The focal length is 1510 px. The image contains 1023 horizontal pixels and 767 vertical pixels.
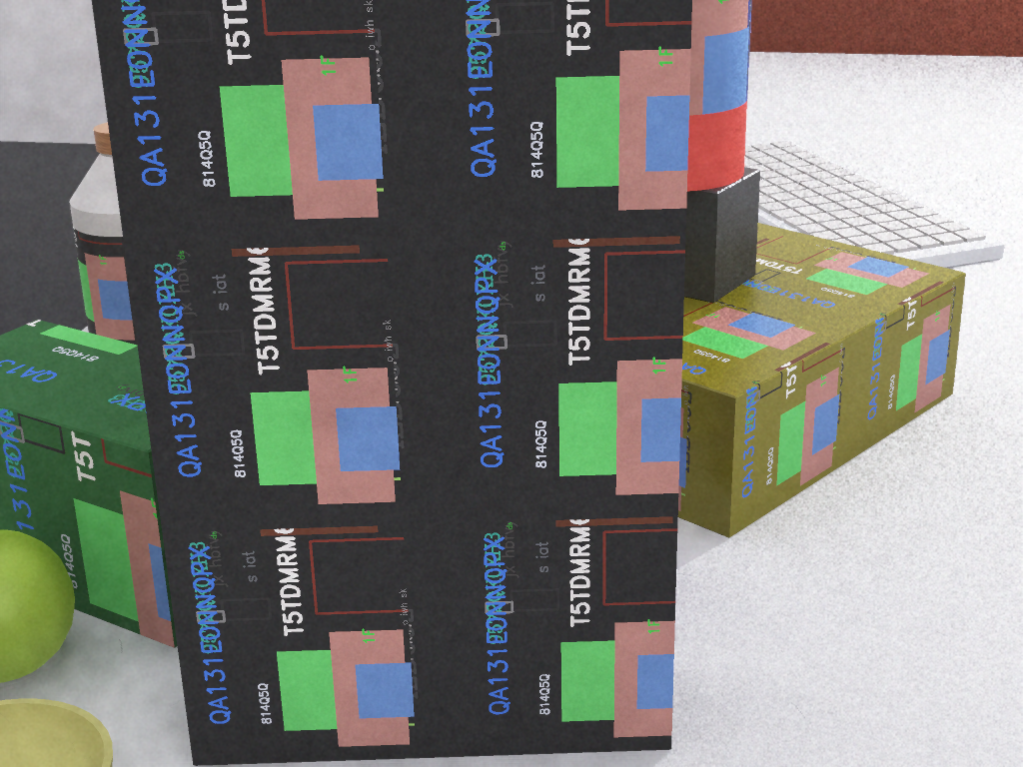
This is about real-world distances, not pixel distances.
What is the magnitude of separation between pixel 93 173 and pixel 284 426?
17.51 inches

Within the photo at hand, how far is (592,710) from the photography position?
575 mm

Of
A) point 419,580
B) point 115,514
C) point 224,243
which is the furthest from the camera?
point 115,514

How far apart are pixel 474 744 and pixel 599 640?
66 millimetres

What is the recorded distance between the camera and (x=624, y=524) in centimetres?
54.2

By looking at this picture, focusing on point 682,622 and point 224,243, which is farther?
point 682,622

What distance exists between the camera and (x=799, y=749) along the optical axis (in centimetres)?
58.3

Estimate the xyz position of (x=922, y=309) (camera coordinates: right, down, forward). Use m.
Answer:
(0.222, -0.040, 0.816)

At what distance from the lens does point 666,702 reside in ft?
1.89

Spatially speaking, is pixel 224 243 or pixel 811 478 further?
pixel 811 478

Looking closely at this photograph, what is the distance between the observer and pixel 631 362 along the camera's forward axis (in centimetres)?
51.6

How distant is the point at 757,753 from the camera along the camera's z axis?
58.1 centimetres

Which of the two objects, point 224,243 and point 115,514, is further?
point 115,514

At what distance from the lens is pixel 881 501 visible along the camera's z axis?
761mm

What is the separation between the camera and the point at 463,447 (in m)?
0.53

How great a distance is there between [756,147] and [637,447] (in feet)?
2.69

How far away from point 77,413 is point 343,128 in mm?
234

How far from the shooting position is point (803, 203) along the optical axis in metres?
1.16

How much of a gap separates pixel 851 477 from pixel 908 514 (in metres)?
0.04

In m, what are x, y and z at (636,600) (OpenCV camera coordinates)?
(0.046, 0.080, 0.555)

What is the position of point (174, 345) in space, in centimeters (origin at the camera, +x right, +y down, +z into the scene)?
(-11.3, -1.3, 50.9)

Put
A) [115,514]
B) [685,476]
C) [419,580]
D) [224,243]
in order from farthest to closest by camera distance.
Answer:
[685,476], [115,514], [419,580], [224,243]

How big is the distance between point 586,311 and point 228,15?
0.15 meters
